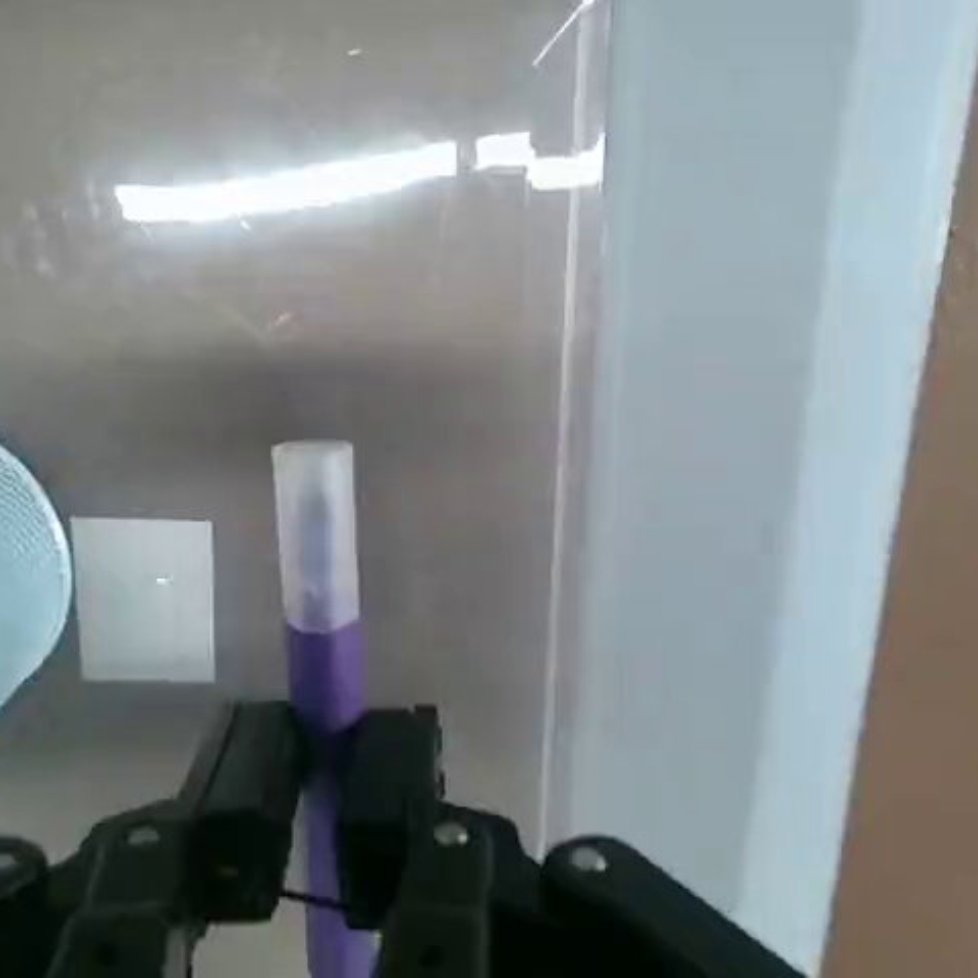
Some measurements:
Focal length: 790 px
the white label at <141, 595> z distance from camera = 20 cm
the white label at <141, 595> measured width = 4 cm
